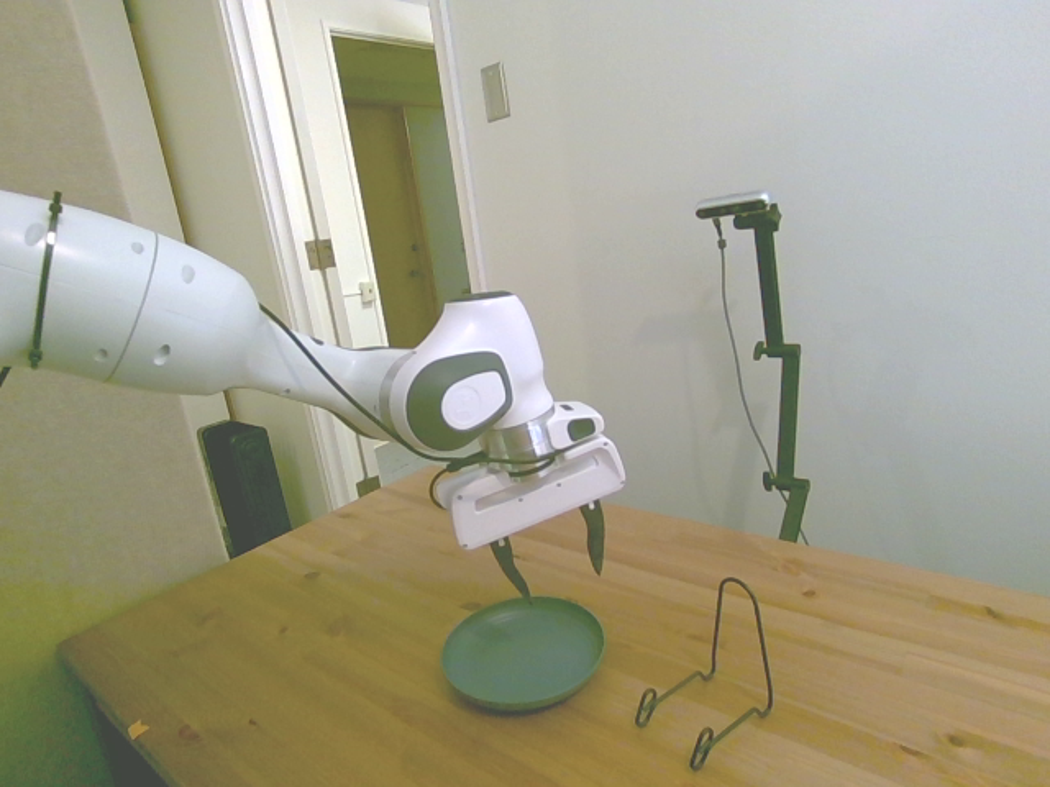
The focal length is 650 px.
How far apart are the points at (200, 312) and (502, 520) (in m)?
0.371
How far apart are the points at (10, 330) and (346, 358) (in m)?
0.291
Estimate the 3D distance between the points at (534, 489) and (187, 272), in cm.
39.3
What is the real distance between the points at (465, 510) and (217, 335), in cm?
31.7
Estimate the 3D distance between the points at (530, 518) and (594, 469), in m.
0.087
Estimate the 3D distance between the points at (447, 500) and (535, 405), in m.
0.140
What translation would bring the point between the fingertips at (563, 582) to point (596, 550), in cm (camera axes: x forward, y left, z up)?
-1.0, -3.7, 4.0
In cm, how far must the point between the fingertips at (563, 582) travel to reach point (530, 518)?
10.5
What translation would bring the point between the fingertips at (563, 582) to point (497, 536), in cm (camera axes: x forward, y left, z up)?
-4.9, 7.3, 6.4
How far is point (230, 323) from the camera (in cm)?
44.9
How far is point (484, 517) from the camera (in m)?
0.681
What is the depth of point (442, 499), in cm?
67.8
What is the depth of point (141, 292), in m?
0.428
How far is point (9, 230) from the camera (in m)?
0.371
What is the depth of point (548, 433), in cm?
65.6
